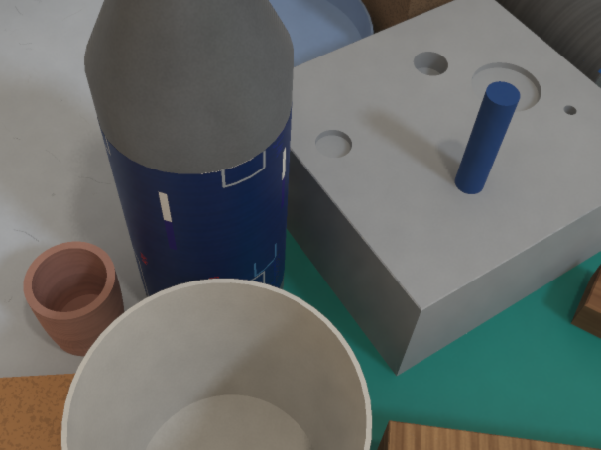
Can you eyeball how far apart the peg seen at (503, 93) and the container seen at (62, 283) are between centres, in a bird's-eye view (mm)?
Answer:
172 mm
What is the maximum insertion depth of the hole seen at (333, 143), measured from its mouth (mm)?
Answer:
4 mm
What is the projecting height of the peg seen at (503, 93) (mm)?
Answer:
53 mm
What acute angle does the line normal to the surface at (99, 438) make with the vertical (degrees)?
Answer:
86°
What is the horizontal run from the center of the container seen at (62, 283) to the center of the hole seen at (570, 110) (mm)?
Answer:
235 mm
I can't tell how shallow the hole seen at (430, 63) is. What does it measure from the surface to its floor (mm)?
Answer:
11 mm
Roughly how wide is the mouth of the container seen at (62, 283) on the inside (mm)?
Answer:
31 mm
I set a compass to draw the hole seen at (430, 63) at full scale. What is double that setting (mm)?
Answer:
17 mm
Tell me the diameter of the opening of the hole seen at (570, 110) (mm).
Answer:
6 mm
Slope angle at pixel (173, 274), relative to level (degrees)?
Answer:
90°
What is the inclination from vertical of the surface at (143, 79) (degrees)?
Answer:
26°
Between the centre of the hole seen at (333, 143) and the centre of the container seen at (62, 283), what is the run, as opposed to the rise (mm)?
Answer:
125 mm
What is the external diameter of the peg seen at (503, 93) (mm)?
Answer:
12 mm
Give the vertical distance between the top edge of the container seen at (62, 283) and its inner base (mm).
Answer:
38 mm
